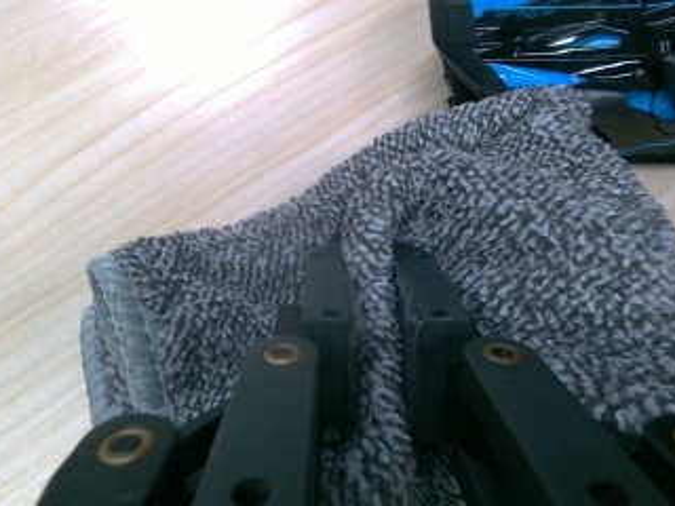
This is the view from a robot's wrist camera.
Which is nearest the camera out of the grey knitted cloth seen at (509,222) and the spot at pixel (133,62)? grey knitted cloth seen at (509,222)
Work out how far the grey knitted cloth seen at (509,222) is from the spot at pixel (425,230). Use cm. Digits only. 1.6
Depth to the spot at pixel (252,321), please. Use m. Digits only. 0.089
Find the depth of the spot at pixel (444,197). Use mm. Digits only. 92
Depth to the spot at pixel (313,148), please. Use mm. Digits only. 159
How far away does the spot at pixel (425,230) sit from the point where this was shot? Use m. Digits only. 0.094
